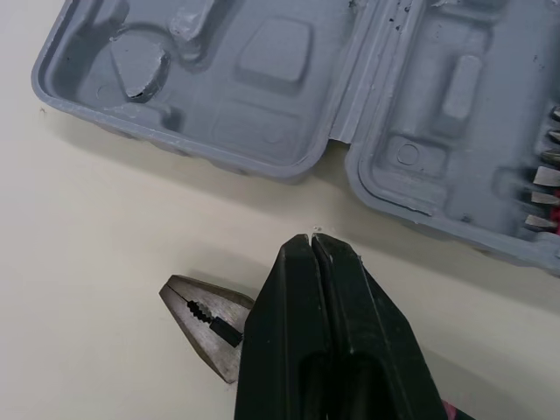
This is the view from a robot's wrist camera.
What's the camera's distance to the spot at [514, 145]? The depth is 12.5 cm.
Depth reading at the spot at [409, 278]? Close to 12.9 cm.
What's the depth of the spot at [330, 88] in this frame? Approximately 13.9 cm.
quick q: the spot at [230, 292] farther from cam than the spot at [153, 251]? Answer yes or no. no
